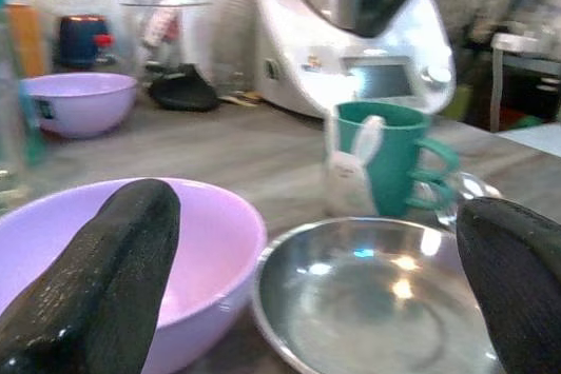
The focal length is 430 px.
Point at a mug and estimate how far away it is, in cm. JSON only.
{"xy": [375, 139], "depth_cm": 29.6}
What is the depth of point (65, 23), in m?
0.59
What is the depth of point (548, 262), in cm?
6.9
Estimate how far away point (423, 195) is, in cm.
32.7
